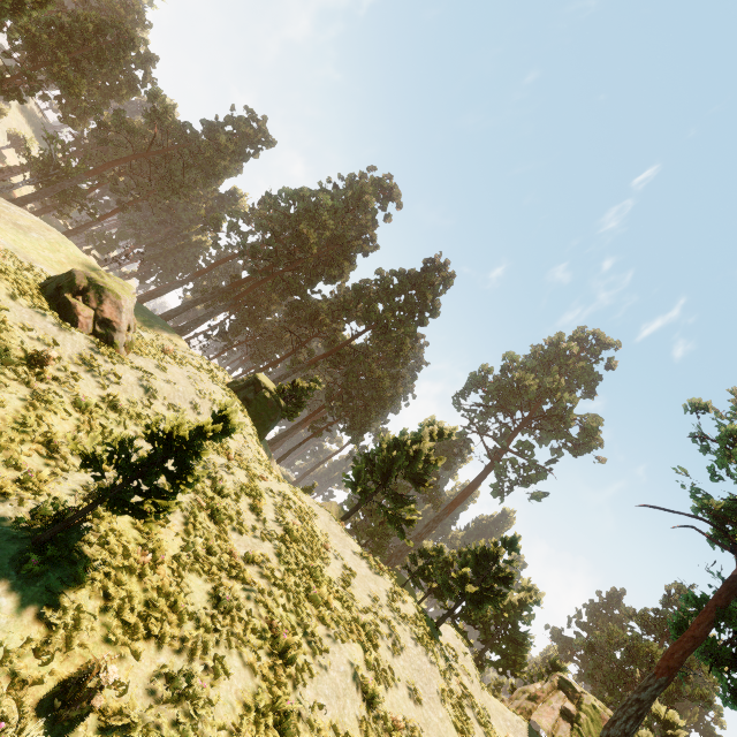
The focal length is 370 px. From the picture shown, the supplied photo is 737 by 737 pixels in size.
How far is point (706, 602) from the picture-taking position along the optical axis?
13922 mm

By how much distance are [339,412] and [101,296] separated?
129 ft

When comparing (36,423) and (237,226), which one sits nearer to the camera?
(36,423)

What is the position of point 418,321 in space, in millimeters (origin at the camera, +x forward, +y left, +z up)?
(44562, -6058, 5640)

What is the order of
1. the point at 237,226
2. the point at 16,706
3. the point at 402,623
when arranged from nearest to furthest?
the point at 16,706
the point at 402,623
the point at 237,226

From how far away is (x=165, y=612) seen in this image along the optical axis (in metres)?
7.07

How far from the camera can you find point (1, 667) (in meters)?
4.54

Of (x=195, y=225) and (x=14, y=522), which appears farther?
(x=195, y=225)

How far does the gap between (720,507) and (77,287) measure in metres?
27.9

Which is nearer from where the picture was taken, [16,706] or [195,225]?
[16,706]

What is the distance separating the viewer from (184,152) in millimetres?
52469

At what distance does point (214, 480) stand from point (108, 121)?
72067 mm

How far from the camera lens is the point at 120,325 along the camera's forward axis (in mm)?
15078

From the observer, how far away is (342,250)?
5047 centimetres

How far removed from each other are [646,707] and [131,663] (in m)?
14.0

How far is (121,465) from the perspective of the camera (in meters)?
6.07

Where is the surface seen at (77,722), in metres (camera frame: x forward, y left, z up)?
(4.75, 3.74, -4.56)

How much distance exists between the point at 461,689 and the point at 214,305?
2066 inches

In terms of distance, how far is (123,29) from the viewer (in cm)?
4156

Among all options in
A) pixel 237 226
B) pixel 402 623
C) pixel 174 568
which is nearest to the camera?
pixel 174 568

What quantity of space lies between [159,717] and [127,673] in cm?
82

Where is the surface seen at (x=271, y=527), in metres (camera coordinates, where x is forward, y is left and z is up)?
(13.16, 3.48, -5.70)

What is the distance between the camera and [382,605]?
14.9 m
